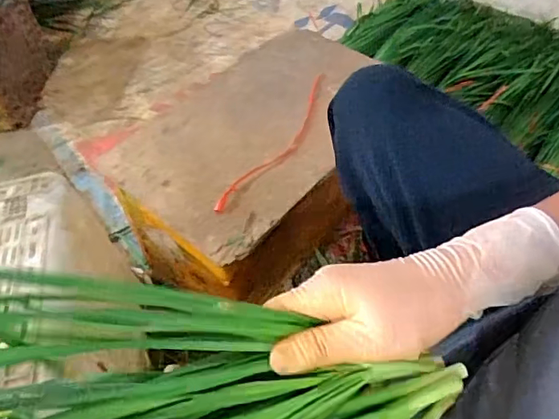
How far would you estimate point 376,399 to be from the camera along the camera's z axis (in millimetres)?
330

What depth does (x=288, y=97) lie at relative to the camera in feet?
2.813

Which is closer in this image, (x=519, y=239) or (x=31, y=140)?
(x=519, y=239)

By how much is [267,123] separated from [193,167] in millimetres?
151

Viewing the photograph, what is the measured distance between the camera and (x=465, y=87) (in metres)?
1.047

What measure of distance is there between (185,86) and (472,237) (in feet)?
3.757

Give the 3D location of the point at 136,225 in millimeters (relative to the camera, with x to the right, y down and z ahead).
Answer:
(-235, 23, 841)

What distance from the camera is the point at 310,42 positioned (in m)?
0.927

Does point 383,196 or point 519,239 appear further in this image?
point 383,196

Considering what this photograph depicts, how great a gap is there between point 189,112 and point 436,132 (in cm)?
41.5

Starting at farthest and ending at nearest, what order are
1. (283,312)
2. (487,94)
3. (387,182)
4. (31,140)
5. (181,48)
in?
(181,48), (31,140), (487,94), (387,182), (283,312)

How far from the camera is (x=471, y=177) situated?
54.5 cm

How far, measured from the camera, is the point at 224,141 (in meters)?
0.788

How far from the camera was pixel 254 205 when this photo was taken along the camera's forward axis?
705 millimetres

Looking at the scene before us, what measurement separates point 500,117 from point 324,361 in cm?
86.3

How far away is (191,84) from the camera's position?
1.354m

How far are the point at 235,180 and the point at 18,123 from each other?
80.0 cm

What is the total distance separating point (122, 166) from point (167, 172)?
0.073m

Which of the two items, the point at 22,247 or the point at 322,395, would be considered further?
the point at 22,247

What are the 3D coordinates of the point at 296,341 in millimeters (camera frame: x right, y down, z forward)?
(10, 74, 304)

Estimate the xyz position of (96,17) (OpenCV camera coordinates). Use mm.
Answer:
(-575, -606, 1535)

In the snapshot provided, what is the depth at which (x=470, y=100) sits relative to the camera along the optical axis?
1.031m

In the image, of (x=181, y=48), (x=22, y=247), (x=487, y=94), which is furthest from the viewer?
(x=181, y=48)
